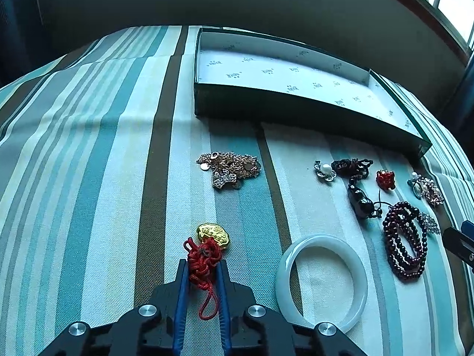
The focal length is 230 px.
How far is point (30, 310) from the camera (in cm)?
10.5
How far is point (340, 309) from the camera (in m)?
0.12
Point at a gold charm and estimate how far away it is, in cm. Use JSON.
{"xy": [208, 230], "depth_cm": 13.9}
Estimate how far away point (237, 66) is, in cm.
26.4
